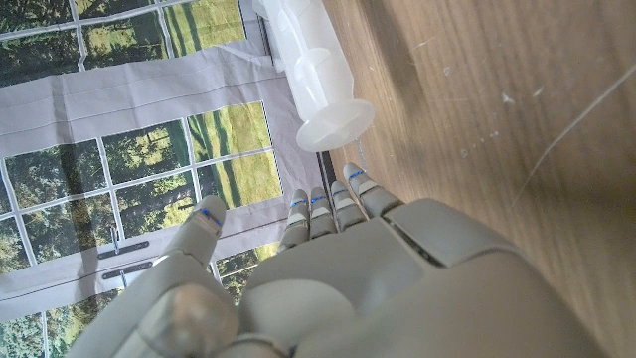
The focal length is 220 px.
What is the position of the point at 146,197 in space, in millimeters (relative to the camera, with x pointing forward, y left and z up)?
(528, 395, -29)

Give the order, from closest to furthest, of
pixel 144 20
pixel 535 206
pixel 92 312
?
pixel 535 206
pixel 92 312
pixel 144 20

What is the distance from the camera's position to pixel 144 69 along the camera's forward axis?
544 millimetres

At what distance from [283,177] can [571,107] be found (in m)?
0.52

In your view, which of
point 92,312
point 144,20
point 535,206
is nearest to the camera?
point 535,206

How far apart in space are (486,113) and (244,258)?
53.3 cm

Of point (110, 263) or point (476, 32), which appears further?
point (110, 263)

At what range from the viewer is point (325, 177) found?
0.58m

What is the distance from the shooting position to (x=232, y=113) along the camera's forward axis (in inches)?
21.74

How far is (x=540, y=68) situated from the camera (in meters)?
0.09

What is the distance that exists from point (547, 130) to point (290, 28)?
17.4 cm

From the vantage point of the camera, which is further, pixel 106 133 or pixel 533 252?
pixel 106 133

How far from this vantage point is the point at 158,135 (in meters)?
0.54

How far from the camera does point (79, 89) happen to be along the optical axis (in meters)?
0.52

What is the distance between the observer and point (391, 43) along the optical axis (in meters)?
0.18

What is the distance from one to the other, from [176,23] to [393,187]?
65.1 cm

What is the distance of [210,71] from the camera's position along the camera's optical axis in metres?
0.56

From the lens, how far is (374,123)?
25.0cm

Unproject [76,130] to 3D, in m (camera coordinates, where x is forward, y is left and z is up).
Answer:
(0.517, 0.550, 0.114)

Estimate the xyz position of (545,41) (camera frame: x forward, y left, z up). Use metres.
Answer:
(0.082, -0.085, 0.048)

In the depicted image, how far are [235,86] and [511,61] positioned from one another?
22.45 inches

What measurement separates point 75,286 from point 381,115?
0.72 meters

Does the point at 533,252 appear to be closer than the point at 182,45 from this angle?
Yes
